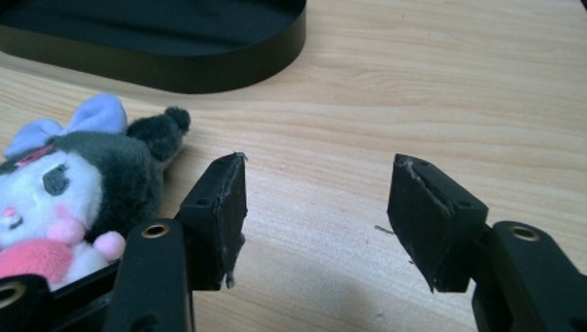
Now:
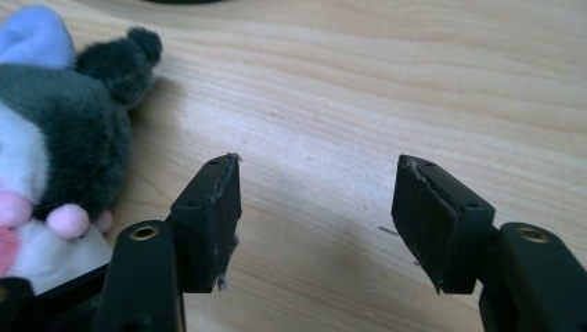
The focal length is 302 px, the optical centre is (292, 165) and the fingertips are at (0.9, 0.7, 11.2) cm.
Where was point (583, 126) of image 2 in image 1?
[559, 163]
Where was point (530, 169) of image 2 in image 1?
[517, 201]
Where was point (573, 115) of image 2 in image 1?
[547, 154]
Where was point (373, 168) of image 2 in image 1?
[369, 207]
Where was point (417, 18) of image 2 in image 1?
[396, 90]
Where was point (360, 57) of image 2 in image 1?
[352, 121]
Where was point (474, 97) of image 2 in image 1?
[454, 145]
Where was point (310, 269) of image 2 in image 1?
[316, 298]
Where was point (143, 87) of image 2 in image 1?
[174, 148]
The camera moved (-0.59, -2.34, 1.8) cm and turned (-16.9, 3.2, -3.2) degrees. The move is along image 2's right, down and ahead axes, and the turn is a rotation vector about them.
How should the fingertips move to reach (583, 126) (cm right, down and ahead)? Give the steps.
In image 1: (559, 163)
Lens distortion: small
Without the rotation = (559, 163) rotated by (16.9, -3.2, 3.2) degrees = (542, 88)
Shift in x = 542 - 583 = -41 px
Pixels from centre = 542 - 292 = 250 px
Depth = (focal length * move right - pixels from centre * move ahead) / shift = (302 * (-0.59) - 250 * 1.8) / (-41) = (-178.18 - 450) / (-41) = -628.18 / (-41) = 15.3 cm
Right of the camera = (x - centre x) * depth / focal length = (583 - 292) * 15.3 / 302 = 14.7 cm
Down from the camera = (y - centre y) * depth / focal length = (126 - 165) * 15.3 / 302 = -2.0 cm
Offset = (right, down, depth) - fingertips = (14.7, -2.0, 15.3) - (0.9, 0.7, 11.2) = (13.8, -2.7, 4.1) cm
Between the fingers? no
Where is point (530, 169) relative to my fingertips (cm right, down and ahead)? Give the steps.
In image 1: (517, 201)
Lens distortion: small
Without the rotation = (517, 201) rotated by (16.9, -3.2, 3.2) degrees = (493, 123)
Shift in y = 123 - 169 = -46 px
Pixels from centre = 123 - 165 = -42 px
Depth = (focal length * move down - pixels from centre * move ahead) / shift = (302 * (-2.34) - (-42) * 1.8) / (-46) = (-706.68 - (-75.6)) / (-46) = -631.08 / (-46) = 13.7 cm
Right of the camera = (x - centre x) * depth / focal length = (530 - 292) * 13.7 / 302 = 10.8 cm
Down from the camera = (y - centre y) * depth / focal length = (169 - 165) * 13.7 / 302 = 0.2 cm
Offset = (right, down, depth) - fingertips = (10.8, 0.2, 13.7) - (0.9, 0.7, 11.2) = (9.9, -0.5, 2.5) cm
Between the fingers? no
